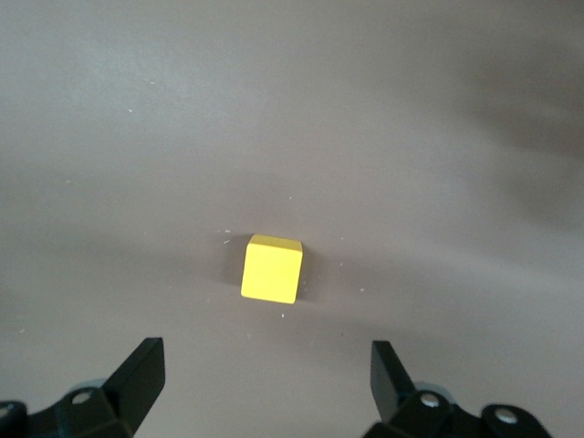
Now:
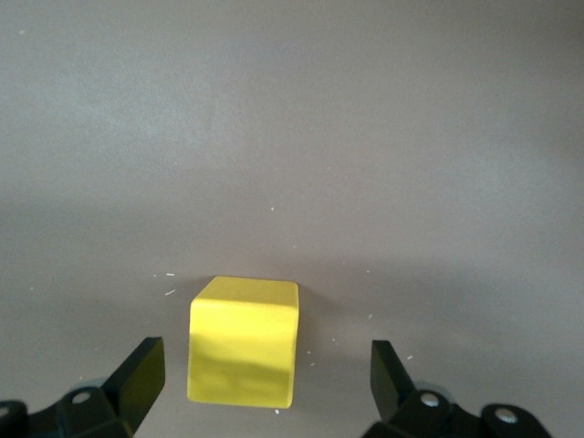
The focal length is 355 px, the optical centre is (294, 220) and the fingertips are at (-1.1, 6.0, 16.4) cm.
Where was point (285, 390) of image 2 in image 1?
[292, 294]
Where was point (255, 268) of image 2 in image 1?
[277, 231]
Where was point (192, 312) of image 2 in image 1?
[248, 250]
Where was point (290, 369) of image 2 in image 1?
[295, 284]
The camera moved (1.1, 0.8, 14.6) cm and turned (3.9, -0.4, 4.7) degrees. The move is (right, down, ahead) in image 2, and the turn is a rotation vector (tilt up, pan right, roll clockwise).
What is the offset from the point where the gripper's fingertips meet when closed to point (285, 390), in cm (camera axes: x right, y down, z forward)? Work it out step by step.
Match in image 1: (292, 294)
Lens distortion: small
With the camera's turn undone = (292, 294) rotated by (-3.9, 0.4, -4.7) degrees = (302, 319)
Disparity in y = 319 - 390 = -71 px
Pixels from centre = 319 - 220 = 99 px
Depth = (focal length * move down - pixels from centre * move ahead) / disparity = (355 * 0.8 - 99 * 14.6) / (-71) = (284 - 1445.4) / (-71) = -1161.4 / (-71) = 16.4 cm
Right of the camera = (x - centre x) * depth / focal length = (285 - 294) * 16.4 / 355 = -0.4 cm
Down from the camera = (y - centre y) * depth / focal length = (390 - 220) * 16.4 / 355 = 7.9 cm
Offset = (right, down, depth) - fingertips = (-0.4, 7.9, 16.4) - (-1.1, 6.0, 16.4) = (0.7, 1.9, 0.0) cm
Would closing now pinch that exact spot? no
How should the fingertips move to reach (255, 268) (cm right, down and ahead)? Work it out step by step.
Match in image 1: (277, 231)
Lens distortion: small, but there's too little parallax to triangulate reliably
Estimated depth ≈ 20.6 cm
Right of the camera = (x - centre x) * depth / focal length = (255 - 294) * 20.6 / 355 = -2.3 cm
Down from the camera = (y - centre y) * depth / focal length = (268 - 220) * 20.6 / 355 = 2.8 cm
Offset = (right, down, depth) - fingertips = (-2.3, 2.8, 20.6) - (-1.1, 6.0, 16.4) = (-1.2, -3.2, 4.2) cm
Would closing now pinch that exact spot? no
